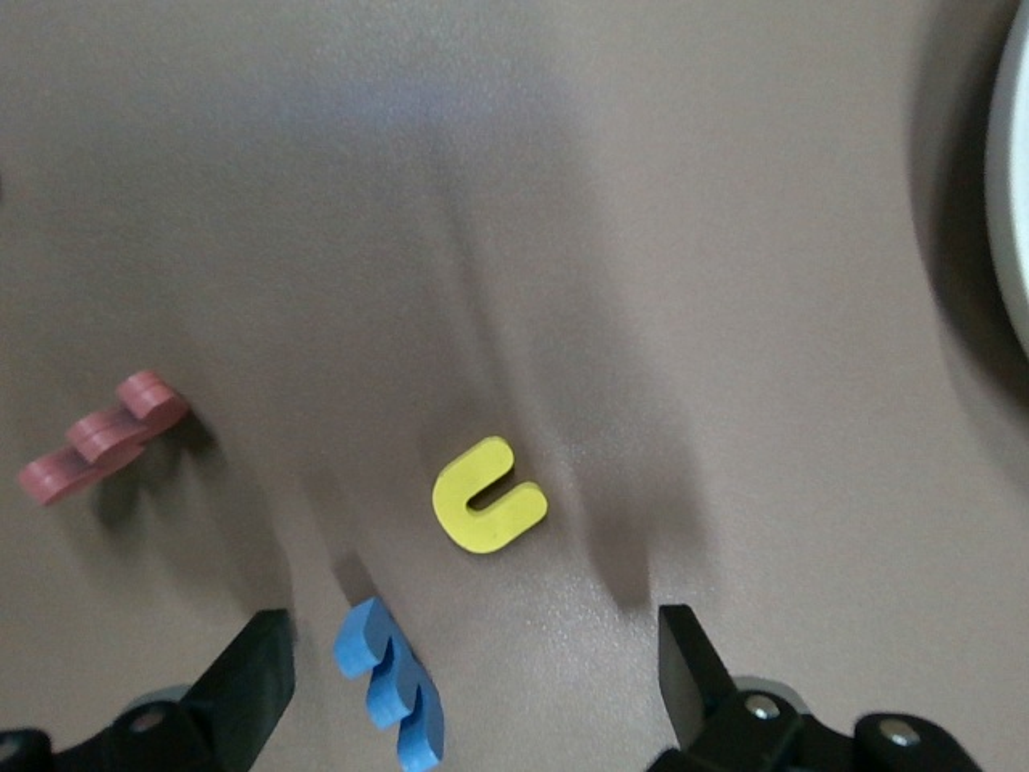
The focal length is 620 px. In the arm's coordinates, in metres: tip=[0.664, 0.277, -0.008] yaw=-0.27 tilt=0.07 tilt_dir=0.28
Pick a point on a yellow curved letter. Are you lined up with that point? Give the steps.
Yellow curved letter: at (459, 512)
Spot straight below the gripper: (476, 615)
Error right in the image ~ -0.004 m
Error up in the image ~ 0.031 m
Image right, in the arm's axes = (cos(yaw), sin(yaw)) = (cos(-0.27), sin(-0.27)) = (0.964, -0.267)
Image up, in the arm's axes = (-sin(yaw), cos(yaw)) = (0.267, 0.964)
Move = error right * image right + error up * image up = -0.004 * (0.964, -0.267) + 0.031 * (0.267, 0.964) = (0.004, 0.031) m
Goal = tip + move = (0.664, 0.277) + (0.004, 0.031) = (0.668, 0.308) m
Distance to move = sqrt(0.004**2 + 0.031**2) = 0.031 m
Lined up (within 0.02 m)? 0.031 >= 0.02, so no
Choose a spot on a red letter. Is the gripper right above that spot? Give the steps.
Red letter: at (102, 438)
Spot straight below the gripper: (476, 615)
Error right in the image ~ -0.078 m
Error up in the image ~ 0.053 m
Image right, in the arm's axes = (cos(yaw), sin(yaw)) = (cos(-0.27), sin(-0.27)) = (0.964, -0.267)
Image up, in the arm's axes = (-sin(yaw), cos(yaw)) = (0.267, 0.964)
Move = error right * image right + error up * image up = -0.078 * (0.964, -0.267) + 0.053 * (0.267, 0.964) = (-0.061, 0.072) m
Goal = tip + move = (0.664, 0.277) + (-0.061, 0.072) = (0.603, 0.349) m
Distance to move = sqrt((-0.061)**2 + 0.072**2) = 0.094 m
Lined up (within 0.02 m)? 0.094 >= 0.02, so no
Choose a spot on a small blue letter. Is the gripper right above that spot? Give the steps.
Small blue letter: at (388, 695)
Spot straight below the gripper: (476, 615)
Error right in the image ~ -0.020 m
Error up in the image ~ -0.006 m
Image right, in the arm's axes = (cos(yaw), sin(yaw)) = (cos(-0.27), sin(-0.27)) = (0.964, -0.267)
Image up, in the arm's axes = (-sin(yaw), cos(yaw)) = (0.267, 0.964)
Move = error right * image right + error up * image up = -0.020 * (0.964, -0.267) + (-0.006) * (0.267, 0.964) = (-0.021, 0.000) m
Goal = tip + move = (0.664, 0.277) + (-0.021, 0.000) = (0.643, 0.277) m
Distance to move = sqrt((-0.021)**2 + 0.000**2) = 0.021 m
Lined up (within 0.02 m)? 0.021 >= 0.02, so no
